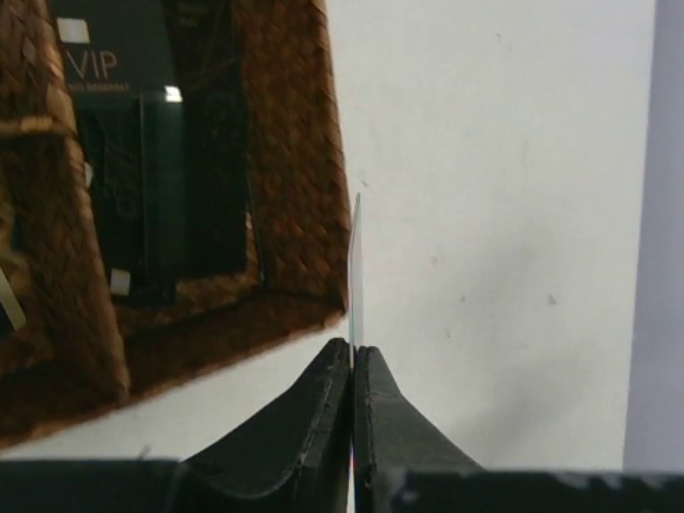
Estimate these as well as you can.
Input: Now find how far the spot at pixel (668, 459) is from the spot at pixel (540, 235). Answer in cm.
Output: about 37.2cm
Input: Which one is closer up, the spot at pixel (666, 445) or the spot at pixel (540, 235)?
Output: the spot at pixel (540, 235)
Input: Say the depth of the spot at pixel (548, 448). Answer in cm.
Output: about 56.1cm
